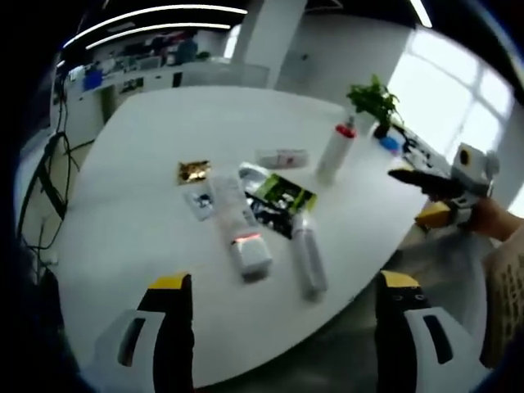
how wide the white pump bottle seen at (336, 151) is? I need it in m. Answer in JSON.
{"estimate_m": 0.041}

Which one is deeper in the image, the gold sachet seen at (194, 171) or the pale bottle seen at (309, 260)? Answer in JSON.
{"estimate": "gold sachet"}

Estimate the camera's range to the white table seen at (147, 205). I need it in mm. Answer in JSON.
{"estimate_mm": 211}

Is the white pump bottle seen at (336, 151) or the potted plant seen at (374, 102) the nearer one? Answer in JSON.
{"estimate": "white pump bottle"}

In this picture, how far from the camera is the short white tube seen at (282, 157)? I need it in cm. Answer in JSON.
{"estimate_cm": 35.7}

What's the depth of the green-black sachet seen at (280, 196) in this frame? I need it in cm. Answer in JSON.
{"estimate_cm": 29.9}

